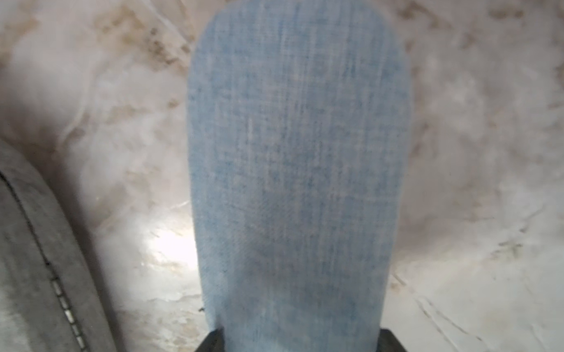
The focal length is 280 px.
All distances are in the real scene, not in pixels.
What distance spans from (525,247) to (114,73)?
15.8 centimetres

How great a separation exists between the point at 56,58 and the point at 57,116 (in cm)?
1.8

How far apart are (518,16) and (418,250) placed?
0.077 m

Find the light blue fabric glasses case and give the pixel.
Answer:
[296,156]

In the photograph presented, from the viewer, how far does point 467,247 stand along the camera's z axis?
4.03 inches

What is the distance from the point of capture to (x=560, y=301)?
0.347 feet

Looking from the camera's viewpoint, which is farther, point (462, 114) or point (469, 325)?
point (469, 325)

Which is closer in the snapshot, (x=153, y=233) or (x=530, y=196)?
(x=530, y=196)

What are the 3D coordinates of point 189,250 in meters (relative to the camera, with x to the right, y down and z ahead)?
(-0.038, 0.029, 0.117)

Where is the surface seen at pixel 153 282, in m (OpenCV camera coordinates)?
(-0.056, 0.044, 0.125)

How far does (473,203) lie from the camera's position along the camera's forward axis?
96 millimetres

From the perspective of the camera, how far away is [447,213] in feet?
0.323

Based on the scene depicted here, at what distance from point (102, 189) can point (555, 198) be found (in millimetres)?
167

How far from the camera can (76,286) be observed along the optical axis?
0.111 metres

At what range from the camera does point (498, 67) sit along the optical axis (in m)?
0.081

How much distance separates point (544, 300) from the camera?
10.6 centimetres

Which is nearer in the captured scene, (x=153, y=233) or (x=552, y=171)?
(x=552, y=171)

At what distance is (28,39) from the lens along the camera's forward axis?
95 mm
